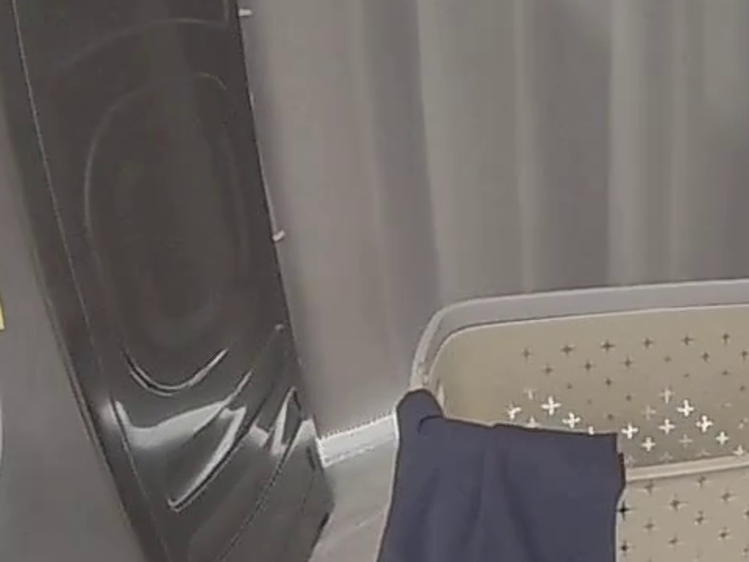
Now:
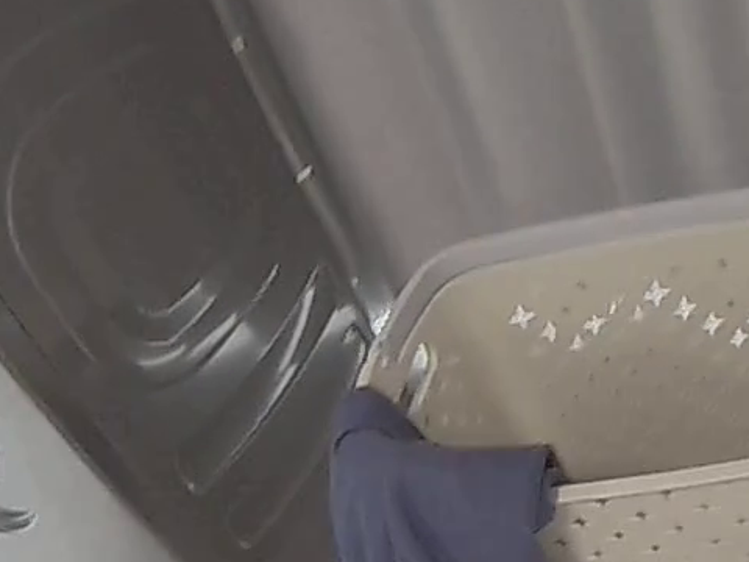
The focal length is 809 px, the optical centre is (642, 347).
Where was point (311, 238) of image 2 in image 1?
[275, 299]
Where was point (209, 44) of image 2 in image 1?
[236, 92]
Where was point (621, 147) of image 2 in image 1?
[541, 267]
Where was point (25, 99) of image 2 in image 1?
[115, 77]
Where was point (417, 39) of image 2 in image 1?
[374, 143]
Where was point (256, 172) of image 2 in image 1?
[249, 220]
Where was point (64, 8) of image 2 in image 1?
[154, 12]
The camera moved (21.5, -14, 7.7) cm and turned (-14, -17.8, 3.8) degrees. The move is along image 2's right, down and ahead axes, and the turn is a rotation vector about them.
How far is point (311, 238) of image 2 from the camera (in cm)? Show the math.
Same point in image 1: (275, 299)
Lens distortion: too large to triangulate
Depth ≈ 83.8 cm
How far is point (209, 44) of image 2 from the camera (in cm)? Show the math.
Same point in image 1: (236, 92)
Lens distortion: too large to triangulate
Depth ≈ 69.2 cm
